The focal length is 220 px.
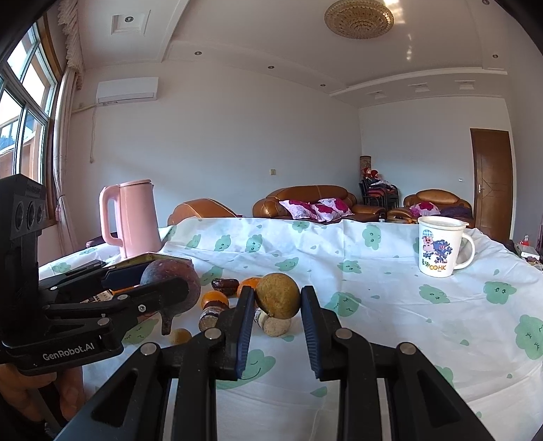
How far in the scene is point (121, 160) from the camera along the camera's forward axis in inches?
78.93

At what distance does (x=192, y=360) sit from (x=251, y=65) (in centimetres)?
362.9

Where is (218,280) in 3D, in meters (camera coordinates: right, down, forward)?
(-0.077, 0.087, 0.300)

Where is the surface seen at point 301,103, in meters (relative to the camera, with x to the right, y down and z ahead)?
(0.527, -2.113, 3.451)

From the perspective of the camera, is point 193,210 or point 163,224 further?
point 163,224

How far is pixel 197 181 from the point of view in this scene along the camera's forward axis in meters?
2.59

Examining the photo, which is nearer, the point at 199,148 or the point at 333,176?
the point at 199,148

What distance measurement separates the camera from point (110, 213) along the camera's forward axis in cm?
195.4

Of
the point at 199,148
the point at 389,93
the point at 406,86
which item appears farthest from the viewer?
the point at 389,93

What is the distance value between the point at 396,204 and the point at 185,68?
4396 mm

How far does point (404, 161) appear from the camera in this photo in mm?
3717

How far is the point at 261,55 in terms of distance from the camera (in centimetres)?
245.3

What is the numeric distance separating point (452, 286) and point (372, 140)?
16.056 ft

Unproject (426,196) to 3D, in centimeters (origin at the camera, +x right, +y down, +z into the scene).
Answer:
(278.3, -49.4, 314.1)

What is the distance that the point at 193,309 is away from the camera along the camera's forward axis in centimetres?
26.6

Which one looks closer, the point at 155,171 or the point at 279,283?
the point at 279,283

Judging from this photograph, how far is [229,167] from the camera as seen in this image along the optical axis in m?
2.83

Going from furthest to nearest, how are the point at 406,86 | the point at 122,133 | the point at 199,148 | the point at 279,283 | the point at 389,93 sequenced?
the point at 389,93, the point at 406,86, the point at 199,148, the point at 122,133, the point at 279,283

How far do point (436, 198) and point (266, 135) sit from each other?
3.08m

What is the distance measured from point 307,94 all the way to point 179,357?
427.1 centimetres

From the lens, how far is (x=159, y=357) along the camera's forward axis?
0.06 metres

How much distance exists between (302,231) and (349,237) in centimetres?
11.3

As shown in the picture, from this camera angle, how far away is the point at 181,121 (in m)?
2.38
